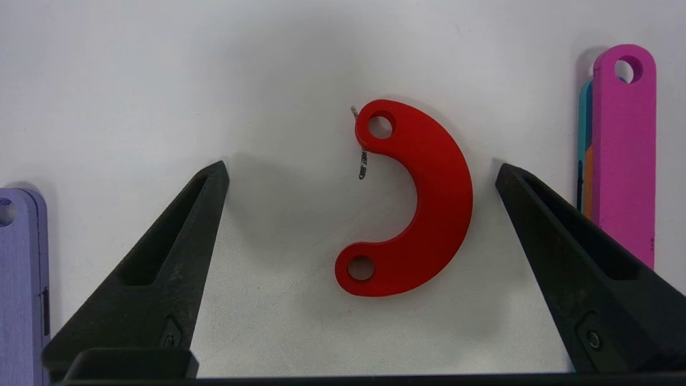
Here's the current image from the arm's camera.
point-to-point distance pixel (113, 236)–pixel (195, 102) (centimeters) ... 5.8
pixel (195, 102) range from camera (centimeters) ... 12.9
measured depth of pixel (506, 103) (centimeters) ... 13.1
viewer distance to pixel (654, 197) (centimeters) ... 11.7
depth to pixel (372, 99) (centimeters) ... 13.0
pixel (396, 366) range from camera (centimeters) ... 12.6
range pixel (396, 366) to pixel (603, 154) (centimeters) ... 10.4
